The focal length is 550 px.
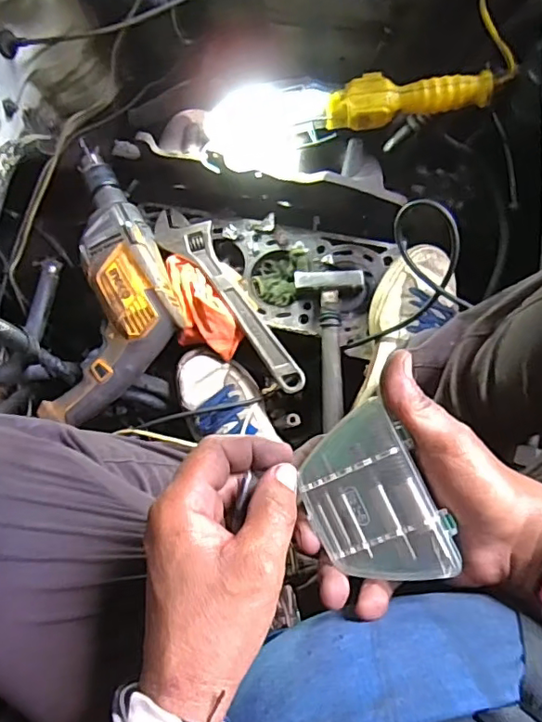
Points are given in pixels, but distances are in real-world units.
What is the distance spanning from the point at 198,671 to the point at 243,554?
0.052 meters

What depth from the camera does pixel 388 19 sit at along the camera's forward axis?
717 mm

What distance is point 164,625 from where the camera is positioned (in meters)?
0.248

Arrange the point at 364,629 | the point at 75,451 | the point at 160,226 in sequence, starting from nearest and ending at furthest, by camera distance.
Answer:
the point at 364,629 < the point at 75,451 < the point at 160,226

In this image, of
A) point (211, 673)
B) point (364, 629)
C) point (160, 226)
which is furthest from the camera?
point (160, 226)

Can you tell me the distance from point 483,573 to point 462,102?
511mm

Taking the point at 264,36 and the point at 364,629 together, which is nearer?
the point at 364,629

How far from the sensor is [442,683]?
249mm

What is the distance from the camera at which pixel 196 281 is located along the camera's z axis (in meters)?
0.693

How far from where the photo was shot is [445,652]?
0.863ft

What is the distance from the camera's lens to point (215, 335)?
67.4cm

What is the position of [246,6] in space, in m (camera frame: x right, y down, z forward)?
(-0.034, -0.497, 0.767)

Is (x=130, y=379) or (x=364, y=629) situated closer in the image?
(x=364, y=629)

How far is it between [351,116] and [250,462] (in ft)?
1.521

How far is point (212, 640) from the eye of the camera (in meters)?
0.241

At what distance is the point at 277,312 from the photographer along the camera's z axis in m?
0.679

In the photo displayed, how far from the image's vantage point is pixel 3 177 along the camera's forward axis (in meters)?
0.698

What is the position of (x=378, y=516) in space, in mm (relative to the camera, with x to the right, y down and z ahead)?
(60, 87, 307)

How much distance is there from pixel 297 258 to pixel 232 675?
0.521 m

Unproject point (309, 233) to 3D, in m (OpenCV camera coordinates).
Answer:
(0.049, -0.163, 0.699)

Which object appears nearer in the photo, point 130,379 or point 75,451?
point 75,451

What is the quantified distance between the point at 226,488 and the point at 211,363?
15.98 inches

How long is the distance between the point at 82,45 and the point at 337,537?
2.354 feet
